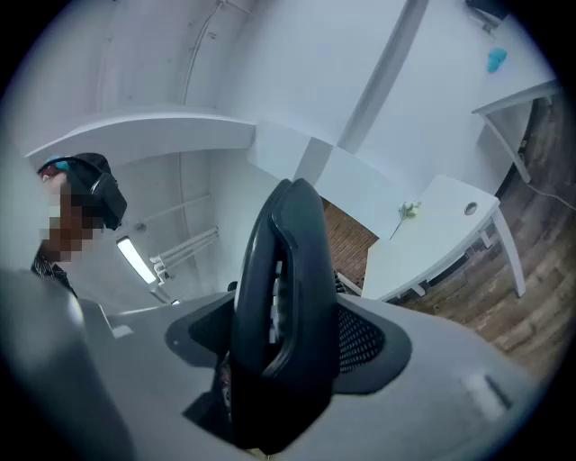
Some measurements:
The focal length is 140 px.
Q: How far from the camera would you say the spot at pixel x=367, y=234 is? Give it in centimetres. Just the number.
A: 110.1
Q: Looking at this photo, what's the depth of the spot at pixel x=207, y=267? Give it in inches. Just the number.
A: 112.1
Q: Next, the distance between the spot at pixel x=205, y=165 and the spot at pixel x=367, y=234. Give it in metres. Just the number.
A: 1.987
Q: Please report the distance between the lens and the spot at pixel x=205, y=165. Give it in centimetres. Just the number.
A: 149.0
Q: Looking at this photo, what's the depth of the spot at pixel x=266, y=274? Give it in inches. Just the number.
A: 3.4
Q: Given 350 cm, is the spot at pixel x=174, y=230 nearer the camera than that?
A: Yes.
